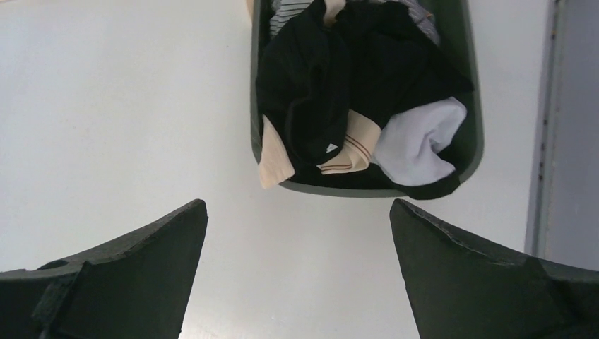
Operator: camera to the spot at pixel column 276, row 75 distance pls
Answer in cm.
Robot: 30.5
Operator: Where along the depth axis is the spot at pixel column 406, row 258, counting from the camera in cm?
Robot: 12.8
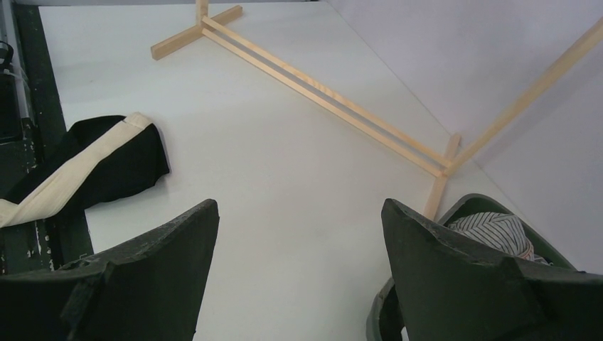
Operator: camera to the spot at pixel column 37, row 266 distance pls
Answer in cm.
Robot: 34.6
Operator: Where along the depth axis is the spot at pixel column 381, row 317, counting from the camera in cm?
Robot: 33.7
